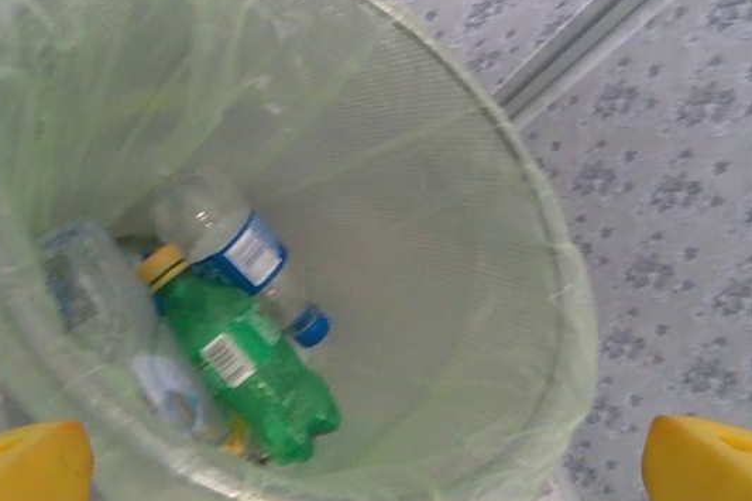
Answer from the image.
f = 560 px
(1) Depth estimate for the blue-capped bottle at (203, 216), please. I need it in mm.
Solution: It's about 367 mm away.
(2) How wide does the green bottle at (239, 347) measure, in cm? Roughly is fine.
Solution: Around 5 cm across.
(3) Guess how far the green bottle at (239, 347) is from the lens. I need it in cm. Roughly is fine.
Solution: The camera is 34 cm from the green bottle at (239, 347).
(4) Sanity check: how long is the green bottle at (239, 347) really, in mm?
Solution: I make the green bottle at (239, 347) about 157 mm.
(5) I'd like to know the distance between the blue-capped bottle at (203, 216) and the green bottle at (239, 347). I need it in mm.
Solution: Around 91 mm, point to point.
